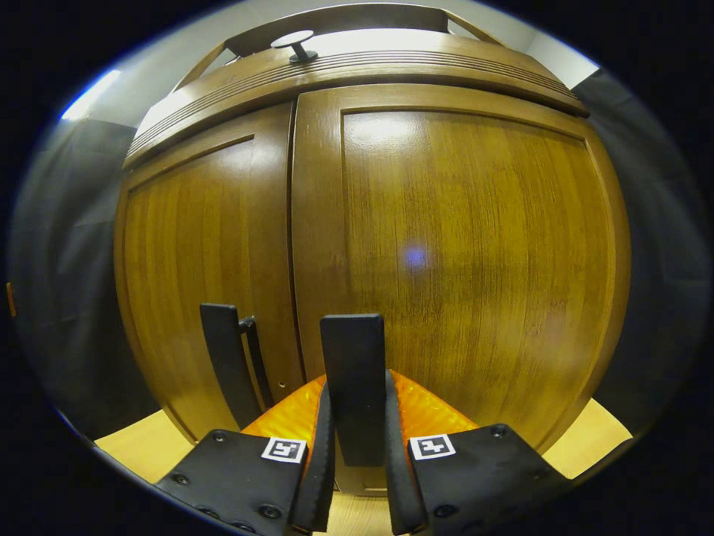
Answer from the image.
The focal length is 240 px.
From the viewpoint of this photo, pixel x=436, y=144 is 5 inches away.
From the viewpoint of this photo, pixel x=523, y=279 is 5 inches away.
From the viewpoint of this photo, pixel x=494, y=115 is 4 inches away.
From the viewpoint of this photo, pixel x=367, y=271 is 5 inches away.
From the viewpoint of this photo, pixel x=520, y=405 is 5 inches away.
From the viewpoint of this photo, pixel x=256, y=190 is 5 inches away.
